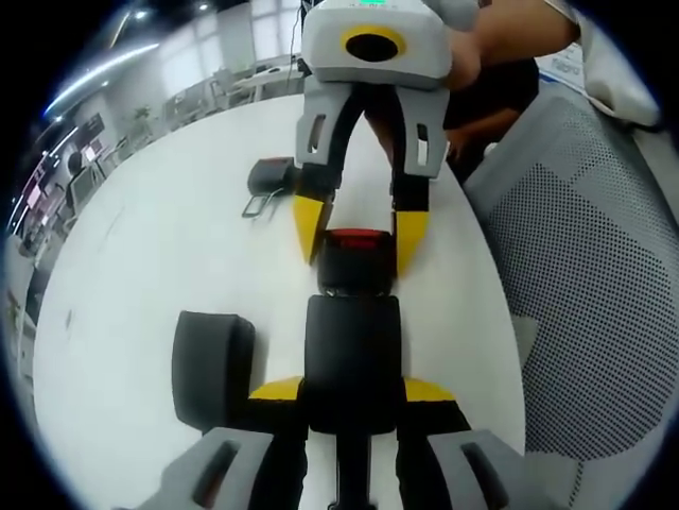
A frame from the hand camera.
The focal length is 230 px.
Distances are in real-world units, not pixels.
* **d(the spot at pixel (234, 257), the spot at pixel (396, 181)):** 14.0 cm
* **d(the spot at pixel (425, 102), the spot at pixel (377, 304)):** 12.5 cm
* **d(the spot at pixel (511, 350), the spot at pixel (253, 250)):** 22.2 cm
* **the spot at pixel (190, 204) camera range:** 21.7 cm
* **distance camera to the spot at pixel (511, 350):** 12.9 cm
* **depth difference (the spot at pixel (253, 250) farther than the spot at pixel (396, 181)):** 4.6 cm
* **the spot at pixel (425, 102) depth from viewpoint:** 10.4 cm
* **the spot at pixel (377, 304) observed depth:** 11.0 cm
